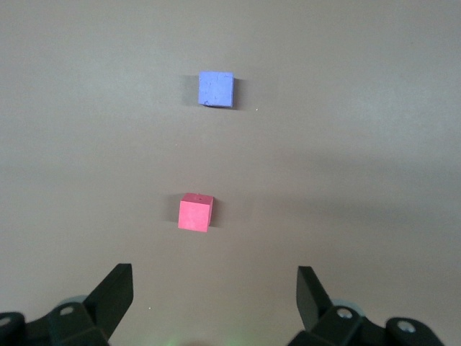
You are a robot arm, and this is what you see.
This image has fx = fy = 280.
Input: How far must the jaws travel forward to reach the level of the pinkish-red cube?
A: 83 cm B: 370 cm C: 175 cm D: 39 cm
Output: D
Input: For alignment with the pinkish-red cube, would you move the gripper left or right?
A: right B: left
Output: B
